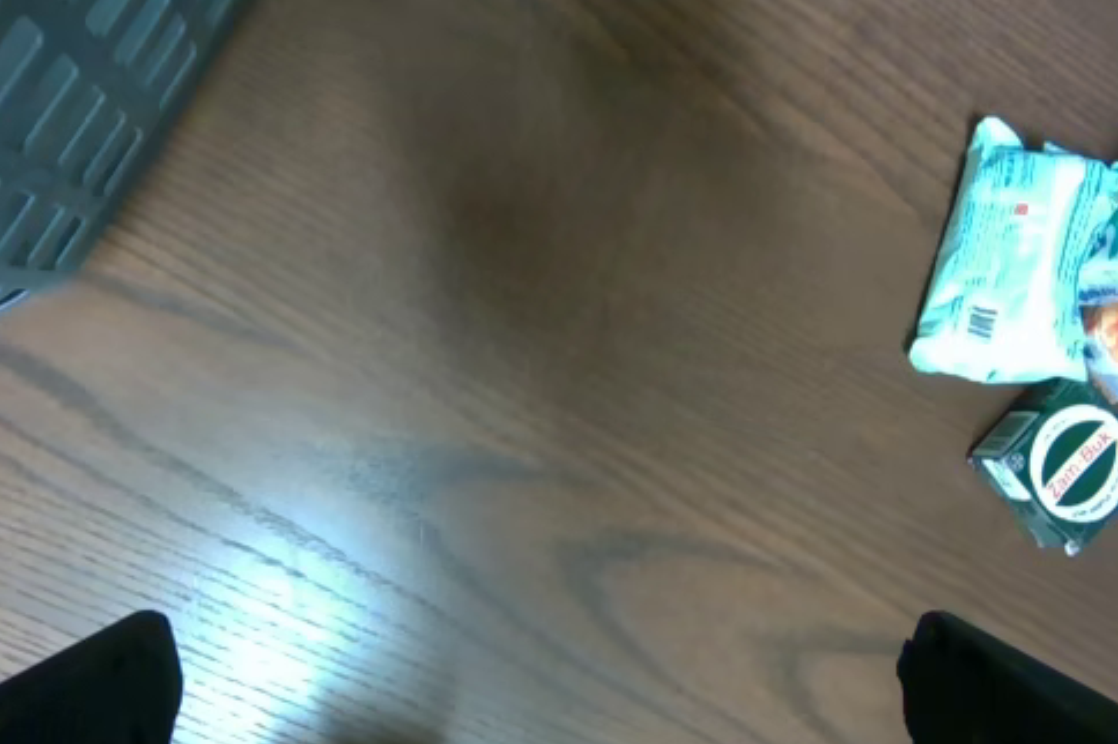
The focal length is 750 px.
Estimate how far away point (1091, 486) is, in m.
0.355
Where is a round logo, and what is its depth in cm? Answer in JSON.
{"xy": [1079, 463], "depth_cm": 35.4}
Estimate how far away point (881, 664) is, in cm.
36.6
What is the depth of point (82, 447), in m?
0.310
